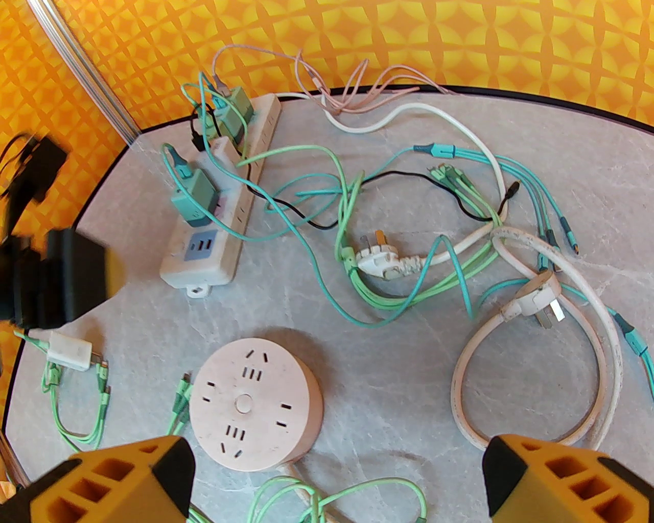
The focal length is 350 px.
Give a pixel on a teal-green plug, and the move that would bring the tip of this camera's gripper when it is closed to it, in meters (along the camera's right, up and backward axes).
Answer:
(196,196), offset (-0.126, 0.126, -0.213)

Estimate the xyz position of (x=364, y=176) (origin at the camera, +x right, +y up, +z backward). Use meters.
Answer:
(0.038, 0.103, -0.336)

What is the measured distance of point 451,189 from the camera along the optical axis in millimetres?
299

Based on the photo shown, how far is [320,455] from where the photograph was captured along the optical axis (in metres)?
0.22

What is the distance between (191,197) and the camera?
0.29 meters

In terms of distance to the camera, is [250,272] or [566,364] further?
[250,272]

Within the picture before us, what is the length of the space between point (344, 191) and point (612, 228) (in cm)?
26.7

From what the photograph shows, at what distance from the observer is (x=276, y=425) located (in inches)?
8.40

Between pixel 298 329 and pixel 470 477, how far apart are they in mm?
177

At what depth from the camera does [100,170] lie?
0.60 meters

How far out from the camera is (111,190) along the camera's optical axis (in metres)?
0.53

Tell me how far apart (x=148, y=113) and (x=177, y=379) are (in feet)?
1.96

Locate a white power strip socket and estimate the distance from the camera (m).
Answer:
[204, 257], 0.306 m

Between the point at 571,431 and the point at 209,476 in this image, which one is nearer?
the point at 571,431

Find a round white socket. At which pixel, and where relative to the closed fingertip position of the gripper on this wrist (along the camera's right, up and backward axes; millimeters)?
(255, 403), offset (-52, -39, -135)

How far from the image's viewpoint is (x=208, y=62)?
0.46 metres

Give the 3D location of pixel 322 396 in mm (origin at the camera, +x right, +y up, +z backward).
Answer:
(-3, -87, -244)

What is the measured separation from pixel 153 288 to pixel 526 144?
1.470 feet

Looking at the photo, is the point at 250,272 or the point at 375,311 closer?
the point at 375,311

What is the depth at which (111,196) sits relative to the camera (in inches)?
20.25

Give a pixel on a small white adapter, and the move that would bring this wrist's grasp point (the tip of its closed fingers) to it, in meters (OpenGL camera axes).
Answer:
(69,352), offset (-0.303, -0.038, -0.212)
